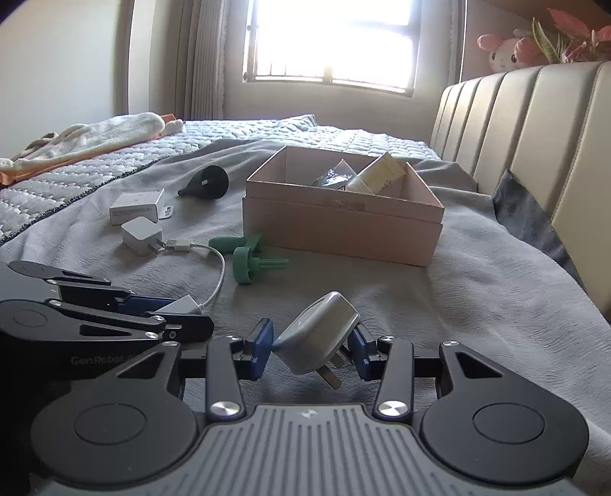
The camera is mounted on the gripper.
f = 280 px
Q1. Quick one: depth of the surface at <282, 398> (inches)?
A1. The depth is 5.7 inches.

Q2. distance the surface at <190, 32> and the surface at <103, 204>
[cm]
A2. I'd say 247.0 centimetres.

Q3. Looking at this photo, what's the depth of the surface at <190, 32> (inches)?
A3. Around 68.5 inches.

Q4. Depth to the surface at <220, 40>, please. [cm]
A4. That's 181.8 centimetres.

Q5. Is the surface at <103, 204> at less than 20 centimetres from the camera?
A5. no

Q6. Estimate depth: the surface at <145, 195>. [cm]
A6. 34.0 centimetres from the camera.

